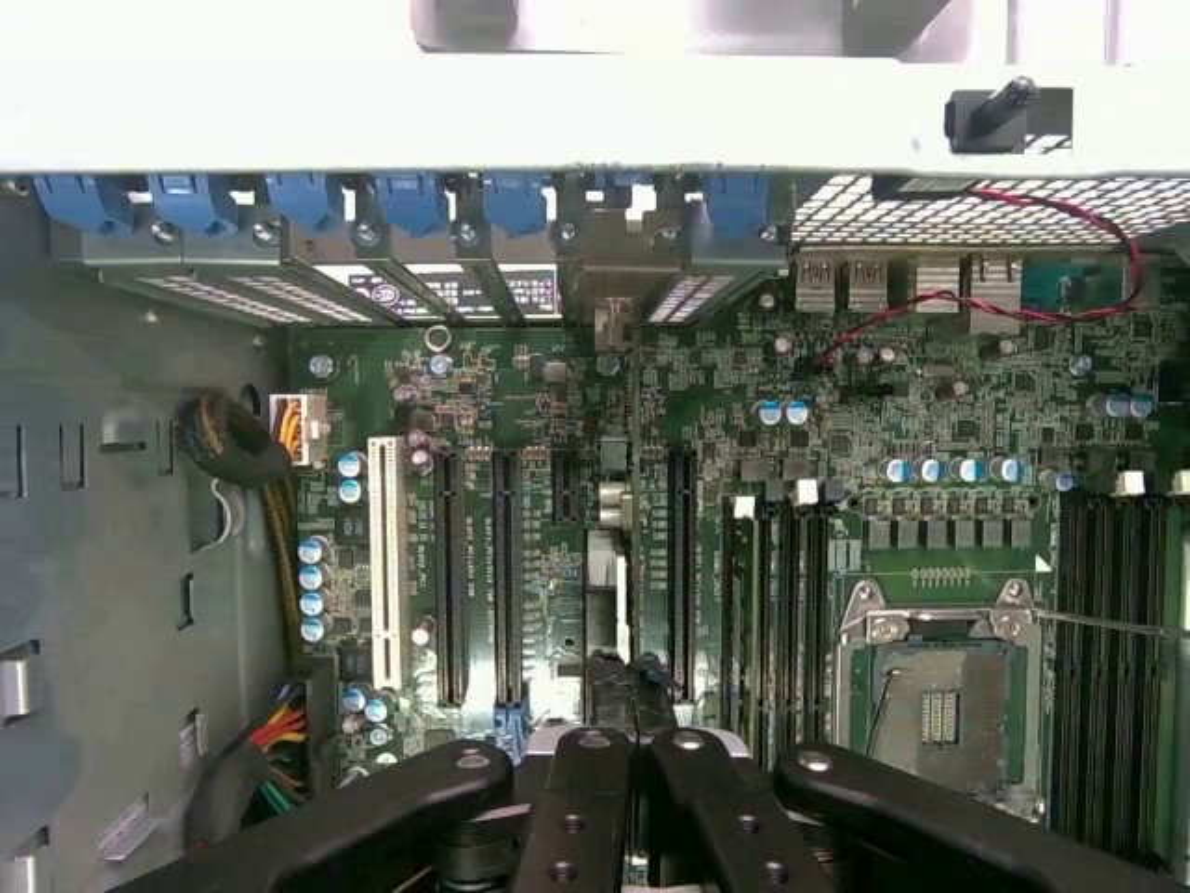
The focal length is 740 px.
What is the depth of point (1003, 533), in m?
0.260
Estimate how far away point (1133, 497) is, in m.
0.258
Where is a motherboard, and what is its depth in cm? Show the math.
Position in the image: (845, 538)
Edge pixels: (300, 576), (1177, 560)
Size in the image = sqrt((1177 - 300)^2 + (576 - 560)^2) = 877 px
Actual size: about 31.4 cm
Distance = focal length * actual size / size in the image = 740 * 31.4 / 877 = 26.5 cm
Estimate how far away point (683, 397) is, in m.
0.258
